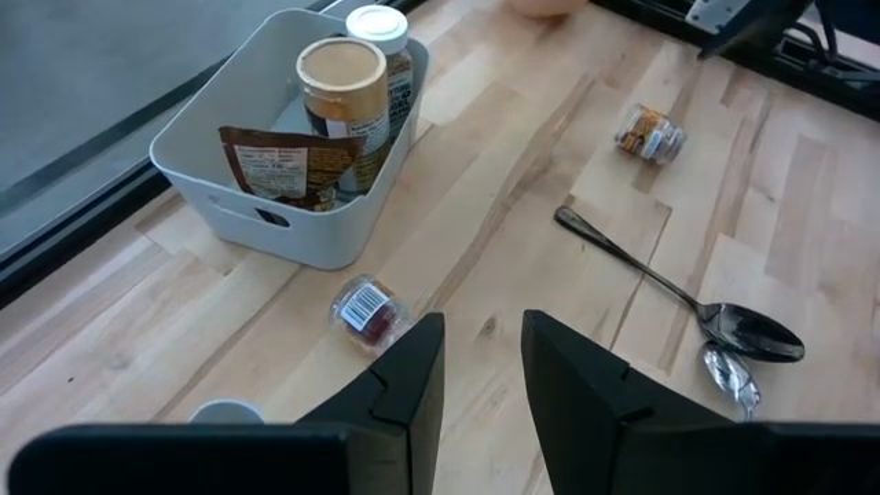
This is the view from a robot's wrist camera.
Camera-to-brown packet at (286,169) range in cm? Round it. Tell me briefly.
It's roughly 28cm from the lens.

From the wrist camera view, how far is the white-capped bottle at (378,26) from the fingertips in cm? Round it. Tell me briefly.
That's about 28cm.

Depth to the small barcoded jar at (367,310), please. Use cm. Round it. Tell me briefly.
About 28cm.

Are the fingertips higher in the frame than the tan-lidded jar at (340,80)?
Nope.

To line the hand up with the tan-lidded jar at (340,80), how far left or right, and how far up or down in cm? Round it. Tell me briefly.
Approximately 8cm left and 6cm up.

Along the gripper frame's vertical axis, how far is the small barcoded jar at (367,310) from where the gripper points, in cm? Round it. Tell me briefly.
The gripper should go 7cm down.

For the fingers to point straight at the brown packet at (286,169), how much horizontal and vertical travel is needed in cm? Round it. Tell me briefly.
Move 11cm left and 1cm up.

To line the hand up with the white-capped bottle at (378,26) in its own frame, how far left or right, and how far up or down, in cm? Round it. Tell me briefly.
It's 6cm left and 10cm up in the gripper's frame.

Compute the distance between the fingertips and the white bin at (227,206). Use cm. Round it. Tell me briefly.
24cm, roughly.

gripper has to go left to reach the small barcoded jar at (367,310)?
Yep.

